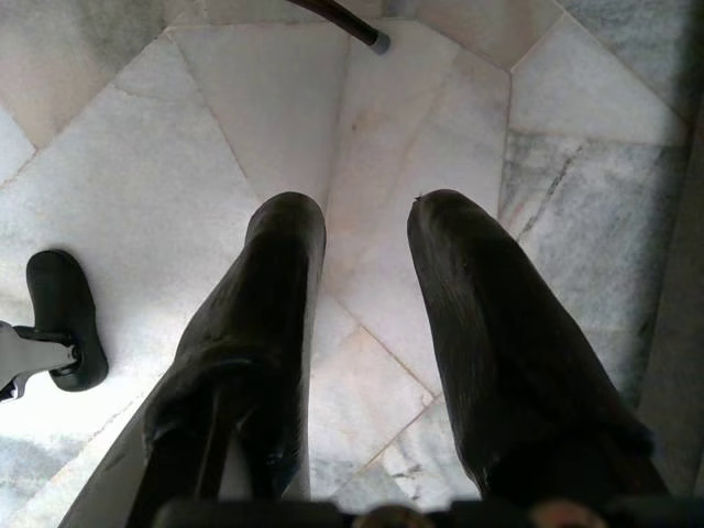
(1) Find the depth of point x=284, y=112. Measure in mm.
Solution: 609 mm
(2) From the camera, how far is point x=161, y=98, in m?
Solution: 0.594 m
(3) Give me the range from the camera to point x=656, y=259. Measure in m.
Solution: 0.684 m
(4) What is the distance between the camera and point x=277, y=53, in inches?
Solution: 23.6 in
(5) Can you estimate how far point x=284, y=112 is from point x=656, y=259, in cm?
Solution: 61.1 cm
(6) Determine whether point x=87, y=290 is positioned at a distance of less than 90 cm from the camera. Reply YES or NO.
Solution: YES
